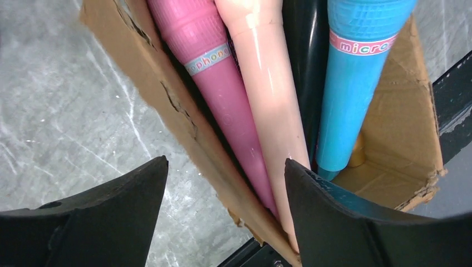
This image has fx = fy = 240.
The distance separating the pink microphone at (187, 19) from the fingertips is 9 cm.
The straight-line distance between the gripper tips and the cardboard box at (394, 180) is 18 cm.
